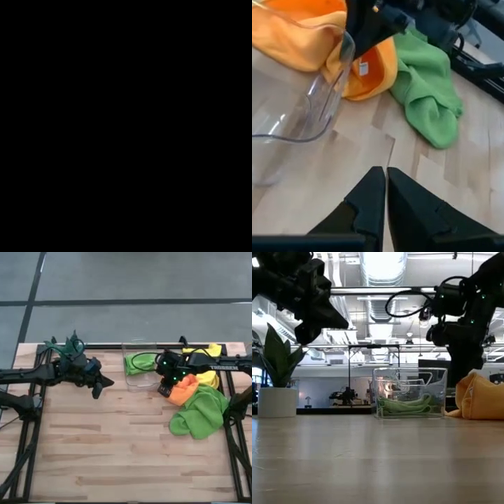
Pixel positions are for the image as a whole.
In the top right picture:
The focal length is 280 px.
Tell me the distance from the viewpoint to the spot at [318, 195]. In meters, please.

It's 0.288 m away.

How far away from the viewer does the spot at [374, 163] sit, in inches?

Close to 14.0 in.

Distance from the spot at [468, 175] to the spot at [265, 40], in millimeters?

About 359 mm.

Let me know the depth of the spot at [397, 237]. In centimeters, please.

Maybe 8.4 cm.

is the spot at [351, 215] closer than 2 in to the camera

no

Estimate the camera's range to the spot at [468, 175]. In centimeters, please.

Looks like 43.5 cm.

